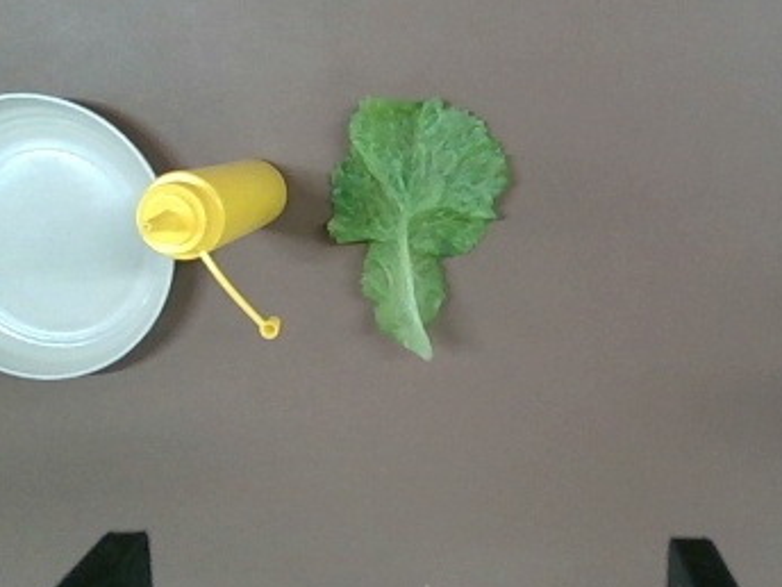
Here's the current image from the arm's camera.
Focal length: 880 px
Prompt: As viewed from the wrist camera, by how much is the yellow squeeze bottle at [201, 210] above or below the gripper's line, in inches? Positive means up.
Response: 1.6

Prompt: Is the yellow squeeze bottle at [201, 210] found on the right side of the jaws from the camera's view?
Response: No

Prompt: Would the tool's pointing direction hit within 0.9 inches of the leaf at [421, 176]?
Response: No

